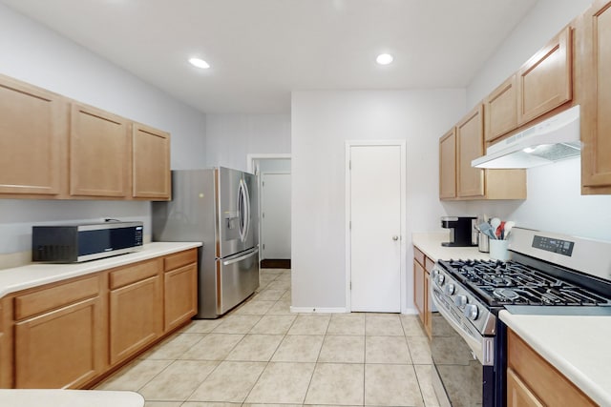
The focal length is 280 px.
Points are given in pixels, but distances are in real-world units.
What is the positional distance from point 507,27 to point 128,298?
3.73 meters

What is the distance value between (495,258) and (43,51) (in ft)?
12.7

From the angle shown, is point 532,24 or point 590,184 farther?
point 532,24

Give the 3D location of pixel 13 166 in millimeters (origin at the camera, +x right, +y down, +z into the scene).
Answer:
(-1816, -232, 1713)

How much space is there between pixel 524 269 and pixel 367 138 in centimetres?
209

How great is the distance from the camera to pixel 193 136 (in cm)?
413

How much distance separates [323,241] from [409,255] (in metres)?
1.04

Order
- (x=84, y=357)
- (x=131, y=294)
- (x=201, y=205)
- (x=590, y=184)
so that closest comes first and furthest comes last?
1. (x=590, y=184)
2. (x=84, y=357)
3. (x=131, y=294)
4. (x=201, y=205)

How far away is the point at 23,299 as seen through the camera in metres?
1.54

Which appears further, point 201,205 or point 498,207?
point 201,205

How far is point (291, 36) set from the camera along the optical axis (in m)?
2.30

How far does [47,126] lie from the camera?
1.88 meters

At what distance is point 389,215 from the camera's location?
333cm

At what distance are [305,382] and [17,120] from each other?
103 inches

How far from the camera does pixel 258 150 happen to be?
4391 mm

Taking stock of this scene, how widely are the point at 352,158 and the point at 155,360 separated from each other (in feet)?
9.35

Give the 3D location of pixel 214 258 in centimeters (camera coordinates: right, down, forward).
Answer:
(-105, 64, 317)

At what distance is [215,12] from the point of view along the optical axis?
2.03m

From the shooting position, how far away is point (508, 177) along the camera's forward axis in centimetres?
216

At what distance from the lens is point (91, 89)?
8.43 ft

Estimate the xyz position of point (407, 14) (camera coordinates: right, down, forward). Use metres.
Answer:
(0.75, -1.40, 2.04)

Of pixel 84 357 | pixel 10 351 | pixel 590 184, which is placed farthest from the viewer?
pixel 84 357

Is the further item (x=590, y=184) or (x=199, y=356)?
(x=199, y=356)
